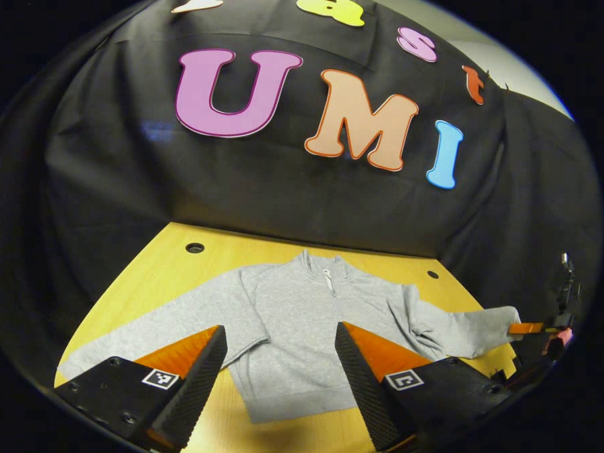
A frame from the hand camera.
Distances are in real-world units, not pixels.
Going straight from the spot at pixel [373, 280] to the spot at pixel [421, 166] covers 0.419 metres.
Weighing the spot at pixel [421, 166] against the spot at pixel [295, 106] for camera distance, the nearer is the spot at pixel [295, 106].
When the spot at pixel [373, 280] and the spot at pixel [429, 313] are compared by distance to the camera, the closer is the spot at pixel [429, 313].
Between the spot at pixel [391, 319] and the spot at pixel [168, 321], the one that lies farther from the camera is the spot at pixel [391, 319].
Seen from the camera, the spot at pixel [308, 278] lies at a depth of 0.520 metres.
